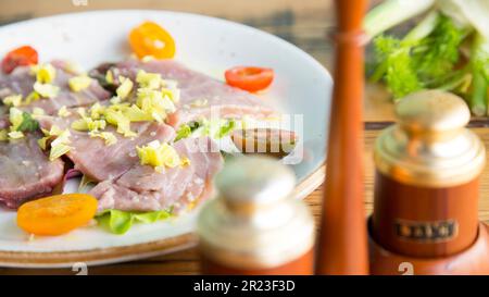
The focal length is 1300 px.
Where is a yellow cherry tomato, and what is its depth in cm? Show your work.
Pixel: (57, 213)
Endpoints: (17, 221), (96, 206)
Span in the image = √((96 - 17)² + (221 - 206)²) = 80 px
Physical span ≈ 3.5 cm
Depth = focal length × physical span / span in the image = 1300 × 3.5 / 80 = 56.9 cm
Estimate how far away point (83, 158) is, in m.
0.621
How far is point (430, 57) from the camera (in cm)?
73.8
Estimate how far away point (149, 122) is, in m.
0.649
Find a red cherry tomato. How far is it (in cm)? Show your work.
Pixel: (249, 77)
Endpoints: (225, 76), (273, 78)
Span in the image = √((273 - 225)² + (78 - 76)²) = 48 px
Physical span ≈ 2.6 cm
Depth = focal length × physical span / span in the image = 1300 × 2.6 / 48 = 70.4 cm
